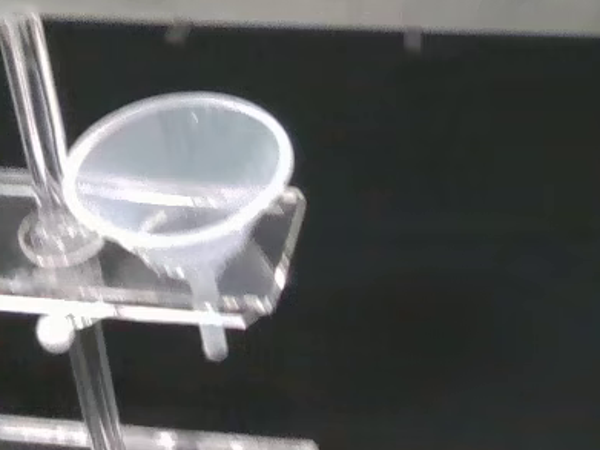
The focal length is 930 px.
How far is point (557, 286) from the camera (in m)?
0.66
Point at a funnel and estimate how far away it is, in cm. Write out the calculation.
Pixel: (175, 174)
Edges: (127, 250), (235, 98)
Size in the image = sqrt((235 - 127)^2 + (250 - 98)^2) = 186 px
Physical size ≈ 7.8 cm
Depth = focal length * physical size / size in the image = 930 * 7.8 / 186 = 39.0 cm
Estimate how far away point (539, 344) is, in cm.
61.5
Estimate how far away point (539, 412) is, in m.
0.57
